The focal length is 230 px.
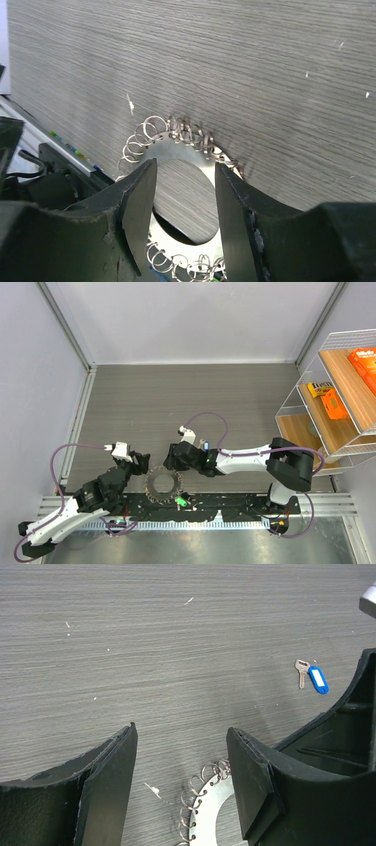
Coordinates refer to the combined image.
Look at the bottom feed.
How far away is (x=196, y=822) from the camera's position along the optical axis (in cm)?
23.3

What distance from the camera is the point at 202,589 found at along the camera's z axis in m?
0.39

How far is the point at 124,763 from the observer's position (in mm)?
115

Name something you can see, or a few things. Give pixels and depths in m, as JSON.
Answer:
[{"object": "blue key", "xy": [317, 679], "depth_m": 0.346}]

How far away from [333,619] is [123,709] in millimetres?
415

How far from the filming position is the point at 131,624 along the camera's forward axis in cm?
32.8

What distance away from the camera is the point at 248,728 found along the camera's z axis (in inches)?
11.49

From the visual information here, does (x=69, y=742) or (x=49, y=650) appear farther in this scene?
(x=49, y=650)

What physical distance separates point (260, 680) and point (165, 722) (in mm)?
151

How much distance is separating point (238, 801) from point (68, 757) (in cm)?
18.9

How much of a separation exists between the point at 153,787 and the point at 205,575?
36.5 cm

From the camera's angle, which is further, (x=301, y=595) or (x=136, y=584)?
(x=301, y=595)

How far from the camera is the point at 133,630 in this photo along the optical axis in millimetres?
324

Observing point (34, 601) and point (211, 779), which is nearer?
point (211, 779)

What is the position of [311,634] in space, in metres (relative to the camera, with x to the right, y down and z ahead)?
(0.213, -0.124, 0.395)

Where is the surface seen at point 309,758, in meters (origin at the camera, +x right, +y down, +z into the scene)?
(0.095, 0.041, 0.179)

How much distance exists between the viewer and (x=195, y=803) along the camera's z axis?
0.24m

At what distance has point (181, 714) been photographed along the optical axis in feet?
0.93
